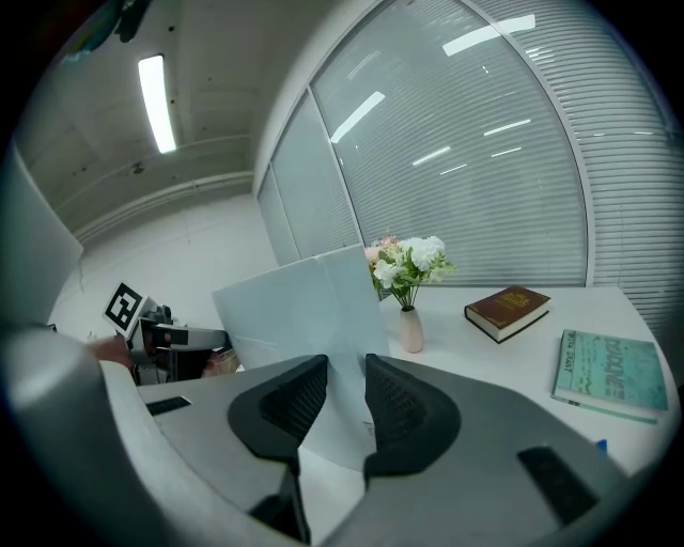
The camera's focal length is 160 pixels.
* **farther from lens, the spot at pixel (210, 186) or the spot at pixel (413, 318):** spot at pixel (210, 186)
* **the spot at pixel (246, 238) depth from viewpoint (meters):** 2.63
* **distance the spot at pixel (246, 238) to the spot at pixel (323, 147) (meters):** 2.31
